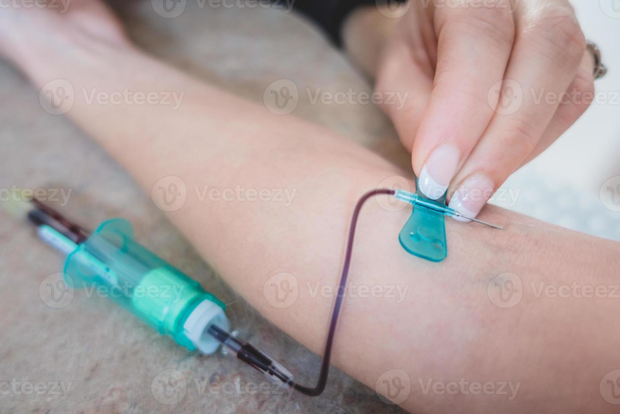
The needle tip seen at x=483, y=222 lies at roughly 0.162 m from the camera.
